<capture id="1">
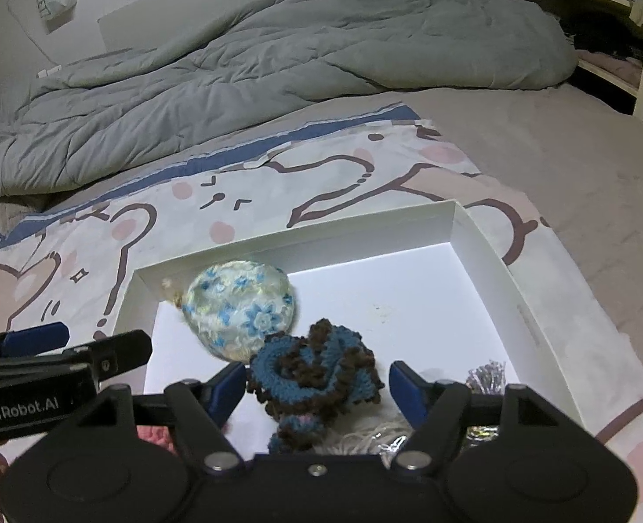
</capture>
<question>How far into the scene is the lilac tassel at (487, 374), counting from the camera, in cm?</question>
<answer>approximately 16.4 cm</answer>
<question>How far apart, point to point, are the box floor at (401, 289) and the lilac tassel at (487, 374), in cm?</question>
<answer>approximately 12.2 cm</answer>
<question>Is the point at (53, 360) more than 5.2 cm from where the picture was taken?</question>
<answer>yes</answer>
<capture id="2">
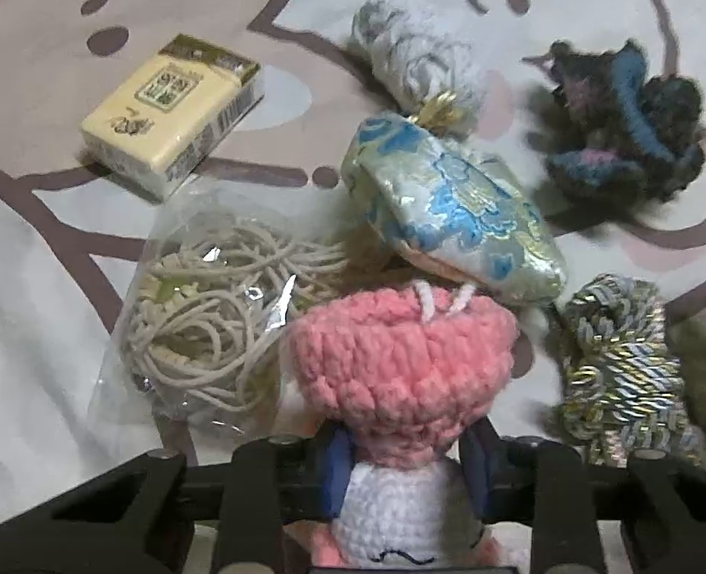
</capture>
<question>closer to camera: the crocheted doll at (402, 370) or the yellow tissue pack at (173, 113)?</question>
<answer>the crocheted doll</answer>
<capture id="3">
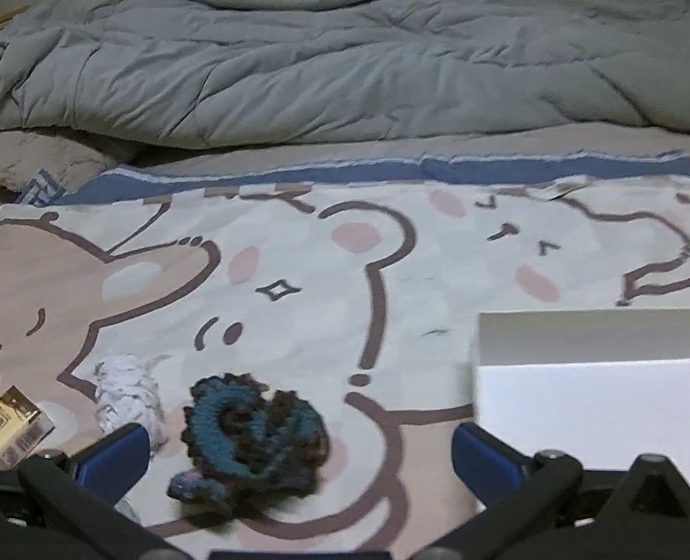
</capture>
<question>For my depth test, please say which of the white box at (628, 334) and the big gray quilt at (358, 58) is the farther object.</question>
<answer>the big gray quilt</answer>
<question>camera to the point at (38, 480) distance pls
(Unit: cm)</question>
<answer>approximately 6.5 cm</answer>
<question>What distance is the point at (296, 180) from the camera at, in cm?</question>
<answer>approximately 51.1 cm</answer>
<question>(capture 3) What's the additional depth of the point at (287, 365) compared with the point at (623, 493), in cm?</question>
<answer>approximately 25.8 cm</answer>
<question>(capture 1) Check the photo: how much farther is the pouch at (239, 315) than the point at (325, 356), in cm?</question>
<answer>approximately 7.0 cm</answer>
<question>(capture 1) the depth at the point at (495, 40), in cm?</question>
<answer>approximately 61.9 cm</answer>
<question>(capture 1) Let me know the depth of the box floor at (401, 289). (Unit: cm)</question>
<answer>approximately 27.6 cm</answer>
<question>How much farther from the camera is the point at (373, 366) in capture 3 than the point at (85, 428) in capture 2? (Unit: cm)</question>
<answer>13.1 cm</answer>
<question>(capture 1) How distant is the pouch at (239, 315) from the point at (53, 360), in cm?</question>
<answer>approximately 16.3 cm</answer>
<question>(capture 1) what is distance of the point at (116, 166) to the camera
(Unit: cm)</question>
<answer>approximately 57.9 cm</answer>
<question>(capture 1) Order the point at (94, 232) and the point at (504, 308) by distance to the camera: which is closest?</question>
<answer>the point at (504, 308)</answer>
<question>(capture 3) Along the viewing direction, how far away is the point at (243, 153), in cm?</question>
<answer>approximately 65.3 cm</answer>
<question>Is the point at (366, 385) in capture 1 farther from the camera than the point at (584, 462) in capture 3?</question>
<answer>no</answer>
